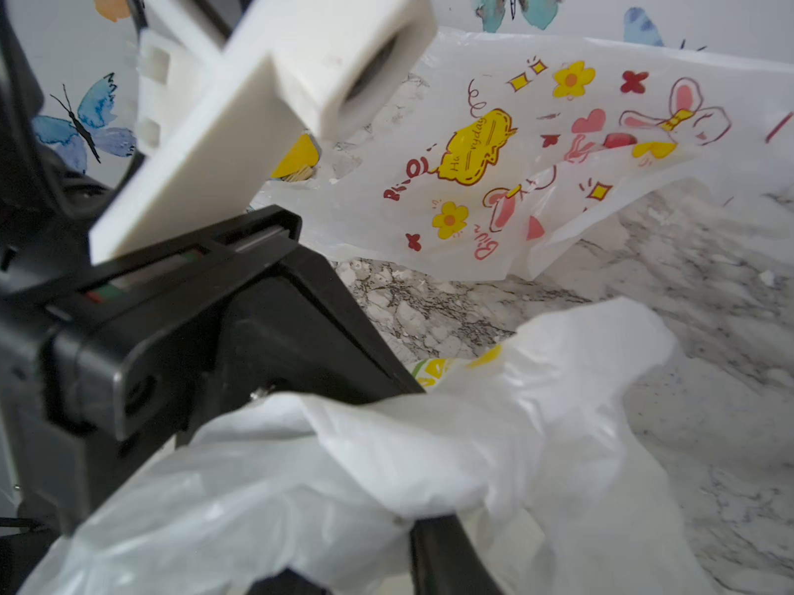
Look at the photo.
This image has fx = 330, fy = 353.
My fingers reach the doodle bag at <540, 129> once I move one hundred fifty-five millimetres to the right, seventy-nine millimetres up and two hundred sixty-five millimetres forward.
